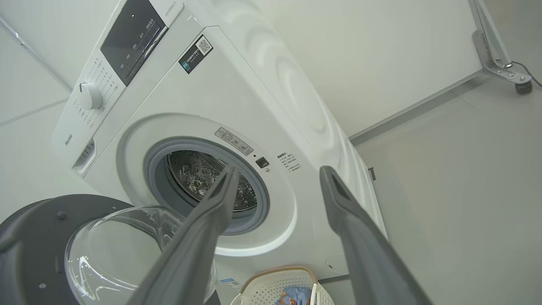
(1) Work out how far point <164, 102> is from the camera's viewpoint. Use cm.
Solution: 37.5 cm.
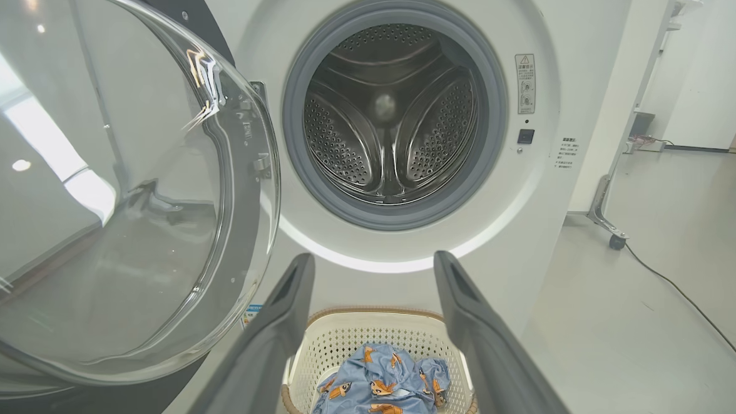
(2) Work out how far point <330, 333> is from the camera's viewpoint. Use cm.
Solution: 57.6 cm.
